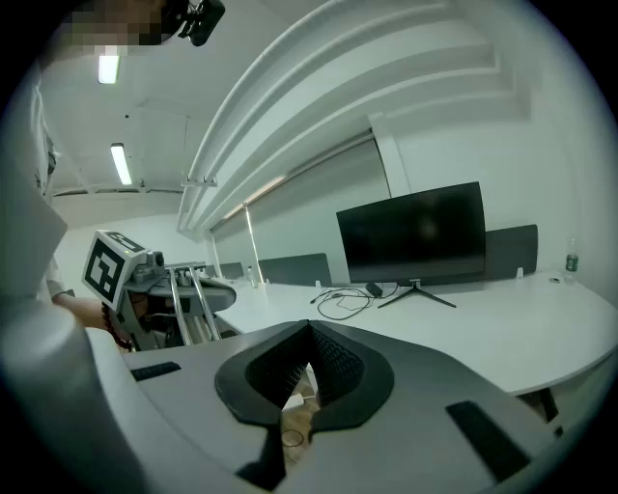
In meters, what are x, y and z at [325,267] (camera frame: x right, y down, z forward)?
(0.107, 0.140, 0.959)

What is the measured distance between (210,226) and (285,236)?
238.1 centimetres

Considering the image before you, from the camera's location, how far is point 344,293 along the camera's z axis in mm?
830

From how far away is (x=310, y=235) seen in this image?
4.337ft

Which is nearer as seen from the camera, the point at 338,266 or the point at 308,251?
the point at 338,266

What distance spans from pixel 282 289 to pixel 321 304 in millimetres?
464

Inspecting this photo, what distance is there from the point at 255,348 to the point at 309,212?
127.8 cm

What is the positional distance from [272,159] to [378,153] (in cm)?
88.7

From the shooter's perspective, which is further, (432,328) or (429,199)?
(429,199)

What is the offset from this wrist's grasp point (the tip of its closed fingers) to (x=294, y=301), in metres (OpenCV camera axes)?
(-0.086, 0.292, 0.776)

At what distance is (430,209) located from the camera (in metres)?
0.448

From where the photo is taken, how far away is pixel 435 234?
0.453 m

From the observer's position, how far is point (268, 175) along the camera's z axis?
132.8 cm

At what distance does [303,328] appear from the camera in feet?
0.308

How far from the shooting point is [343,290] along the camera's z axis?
870mm

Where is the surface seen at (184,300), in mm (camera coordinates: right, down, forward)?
(-143, 62, 132)

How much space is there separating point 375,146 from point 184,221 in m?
3.659

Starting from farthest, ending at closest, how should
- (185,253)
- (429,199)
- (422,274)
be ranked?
(185,253), (422,274), (429,199)

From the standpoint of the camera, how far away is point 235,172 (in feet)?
4.619

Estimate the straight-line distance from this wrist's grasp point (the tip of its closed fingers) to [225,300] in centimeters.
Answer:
12.4

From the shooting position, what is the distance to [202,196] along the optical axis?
1780mm

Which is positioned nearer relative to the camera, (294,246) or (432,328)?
(432,328)

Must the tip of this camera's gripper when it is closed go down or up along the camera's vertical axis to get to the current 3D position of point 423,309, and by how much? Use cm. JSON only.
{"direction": "down", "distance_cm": 19.6}

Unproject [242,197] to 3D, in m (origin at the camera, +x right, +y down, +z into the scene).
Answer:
(-0.882, -0.654, 1.772)

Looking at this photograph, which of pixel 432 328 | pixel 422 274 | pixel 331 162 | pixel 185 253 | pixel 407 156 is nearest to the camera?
pixel 432 328

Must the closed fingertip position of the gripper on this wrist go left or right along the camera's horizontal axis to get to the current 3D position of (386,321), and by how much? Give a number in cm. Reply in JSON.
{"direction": "right", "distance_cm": 30.0}

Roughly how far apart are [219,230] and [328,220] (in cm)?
254.0
